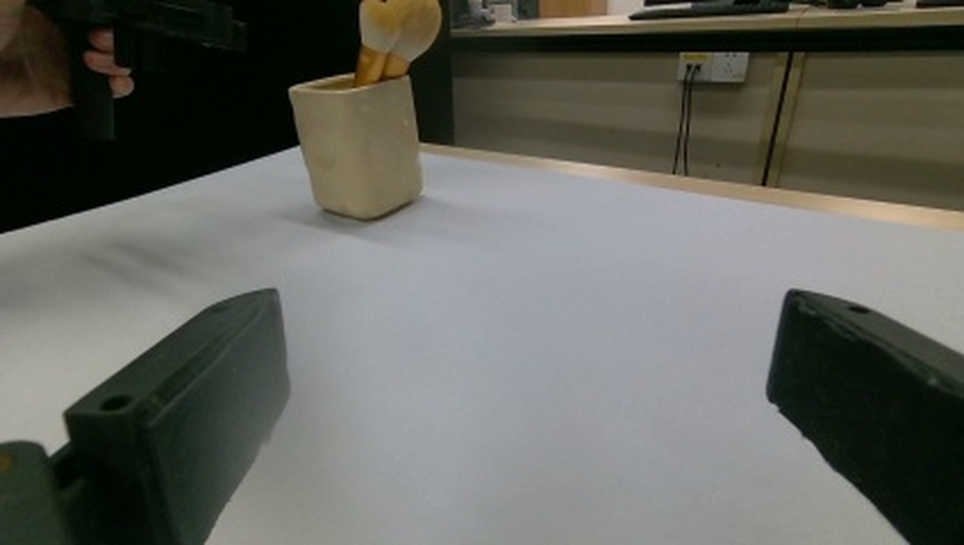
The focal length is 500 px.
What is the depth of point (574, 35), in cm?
132.7
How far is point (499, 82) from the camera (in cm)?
165.6
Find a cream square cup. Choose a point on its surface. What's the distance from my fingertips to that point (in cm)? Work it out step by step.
Where the fingertips would meet: pixel (520, 300), depth ≈ 11.2 cm
Cream square cup: pixel (355, 126), depth ≈ 38.0 cm
Ahead = object depth - fingertip depth = 38.0 - 11.2 = 26.8 cm
Right of the fingertips ≈ -10.5 cm
Down from the fingertips ≈ -11.9 cm
Total distance = sqrt(ahead^2 + right^2 + down^2) = sqrt(26.8^2 + (-10.5)^2 + (-11.9)^2) = 31.1 cm
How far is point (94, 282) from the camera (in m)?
0.359
